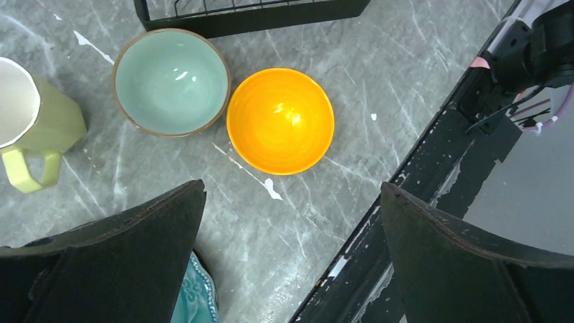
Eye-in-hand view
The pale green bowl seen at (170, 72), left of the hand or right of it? left
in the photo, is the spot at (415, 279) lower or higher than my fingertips lower
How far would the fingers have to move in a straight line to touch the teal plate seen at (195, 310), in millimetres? 261 millimetres
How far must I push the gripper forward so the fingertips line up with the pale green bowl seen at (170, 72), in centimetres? 21.6 centimetres
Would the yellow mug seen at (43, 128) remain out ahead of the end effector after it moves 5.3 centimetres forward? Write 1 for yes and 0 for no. 1
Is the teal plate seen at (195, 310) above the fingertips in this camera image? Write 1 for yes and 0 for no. 0
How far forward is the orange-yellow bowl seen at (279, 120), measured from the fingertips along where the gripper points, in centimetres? 19.7 centimetres
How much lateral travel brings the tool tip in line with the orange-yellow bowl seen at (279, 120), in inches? 1.0 inches left
